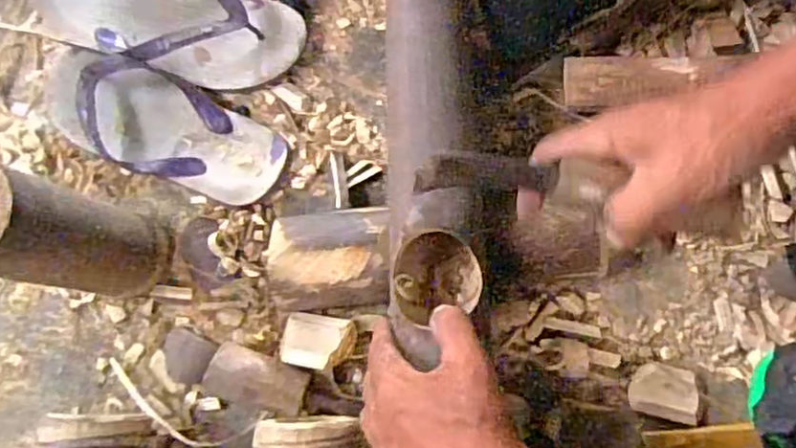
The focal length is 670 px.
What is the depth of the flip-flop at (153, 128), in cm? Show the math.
Opposite edges: (46, 79), (281, 179)
True size ≈ 23.8 cm
Size in pixels = √((281 − 46)² + (179 − 79)²) = 255 px
Depth = focal length × true size / size in pixels = 670 × 23.8 / 255 = 62.5 cm
